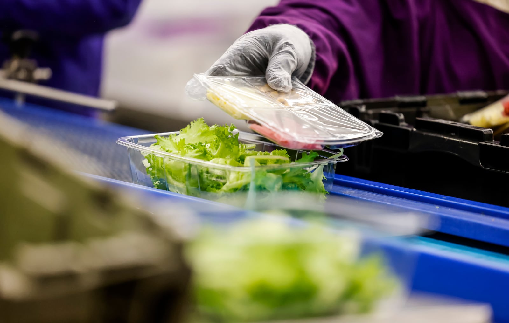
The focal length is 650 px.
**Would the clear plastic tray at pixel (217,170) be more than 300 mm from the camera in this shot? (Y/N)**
Y

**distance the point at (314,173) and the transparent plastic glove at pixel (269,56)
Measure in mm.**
166 mm

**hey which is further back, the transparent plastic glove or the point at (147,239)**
The transparent plastic glove

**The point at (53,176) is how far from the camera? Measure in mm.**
326 mm

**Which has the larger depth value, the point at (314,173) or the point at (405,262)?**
The point at (314,173)

